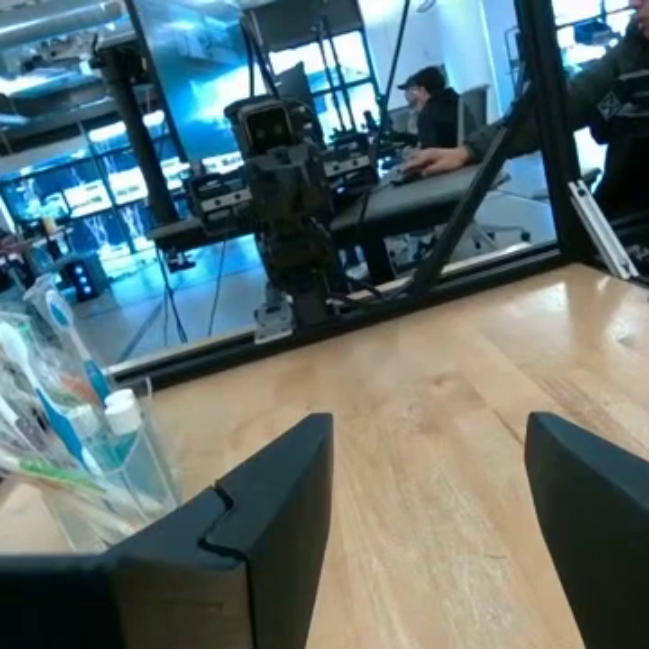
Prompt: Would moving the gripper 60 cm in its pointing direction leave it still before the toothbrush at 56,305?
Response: No

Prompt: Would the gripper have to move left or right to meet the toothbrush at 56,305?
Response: Left

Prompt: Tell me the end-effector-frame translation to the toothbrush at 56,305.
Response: Left: 21.9 cm, down: 5.9 cm, forward: 26.7 cm

